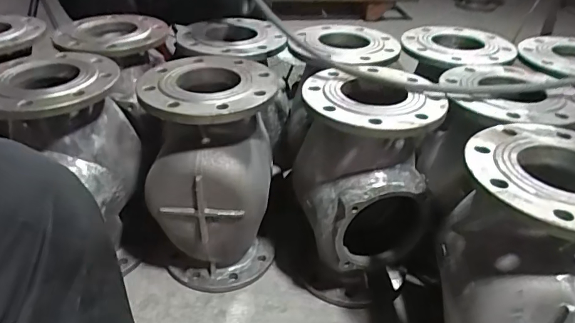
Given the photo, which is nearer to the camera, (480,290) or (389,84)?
(480,290)

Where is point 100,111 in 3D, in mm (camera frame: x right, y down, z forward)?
(-305, -81, 735)

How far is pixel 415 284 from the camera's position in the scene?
832 millimetres

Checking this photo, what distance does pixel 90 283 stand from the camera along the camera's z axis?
346 millimetres

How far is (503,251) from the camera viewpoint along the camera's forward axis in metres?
0.527

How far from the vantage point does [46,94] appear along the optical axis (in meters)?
0.643

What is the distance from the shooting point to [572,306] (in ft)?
1.590

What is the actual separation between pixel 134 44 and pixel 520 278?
0.707 meters

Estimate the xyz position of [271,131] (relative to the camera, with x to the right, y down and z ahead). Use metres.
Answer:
(-0.033, -0.064, 0.943)

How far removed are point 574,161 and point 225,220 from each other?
0.481 m

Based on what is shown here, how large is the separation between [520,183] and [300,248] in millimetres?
501

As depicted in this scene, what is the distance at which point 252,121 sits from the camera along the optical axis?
2.238 ft

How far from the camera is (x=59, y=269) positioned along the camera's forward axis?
0.324 meters

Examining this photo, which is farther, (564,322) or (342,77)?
(342,77)

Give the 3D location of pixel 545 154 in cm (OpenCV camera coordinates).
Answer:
(32.1, -0.9, 56.1)

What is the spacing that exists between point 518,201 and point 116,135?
2.017ft

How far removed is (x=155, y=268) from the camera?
0.860 metres

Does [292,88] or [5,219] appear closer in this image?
[5,219]

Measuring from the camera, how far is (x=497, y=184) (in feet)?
1.622

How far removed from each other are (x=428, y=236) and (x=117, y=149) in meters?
0.573

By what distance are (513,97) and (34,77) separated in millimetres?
745

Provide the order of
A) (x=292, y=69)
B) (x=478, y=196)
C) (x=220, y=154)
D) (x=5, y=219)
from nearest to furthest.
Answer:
(x=5, y=219) → (x=478, y=196) → (x=220, y=154) → (x=292, y=69)

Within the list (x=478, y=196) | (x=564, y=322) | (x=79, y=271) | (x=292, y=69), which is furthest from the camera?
(x=292, y=69)
